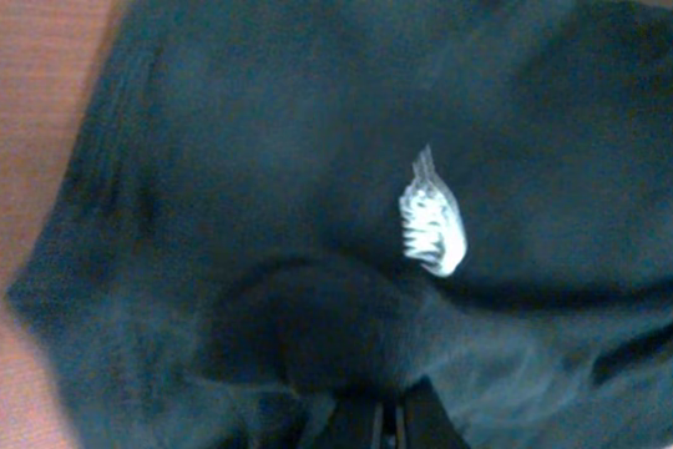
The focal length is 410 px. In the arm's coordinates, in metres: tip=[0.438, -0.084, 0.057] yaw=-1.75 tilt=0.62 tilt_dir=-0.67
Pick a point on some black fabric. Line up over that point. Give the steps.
Black fabric: at (219, 294)
Spot straight below the gripper: (335, 322)
Error right in the picture ≈ -0.044 m
Error up in the picture ≈ 0.011 m
Picture right, in the arm's axes = (cos(yaw), sin(yaw)) = (cos(-1.75), sin(-1.75)) = (-0.178, -0.984)
Picture up, in the arm's axes = (-sin(yaw), cos(yaw)) = (0.984, -0.178)
Move = error right · picture right + error up · picture up = -0.044 · (-0.178, -0.984) + 0.011 · (0.984, -0.178) = (0.019, 0.041) m
New position = tip + move = (0.438, -0.084) + (0.019, 0.041) = (0.457, -0.043) m
Distance to move = √(0.019² + 0.041²) = 0.045 m
Already lined up (within 0.02 m)? 0.045 ≥ 0.02, so no
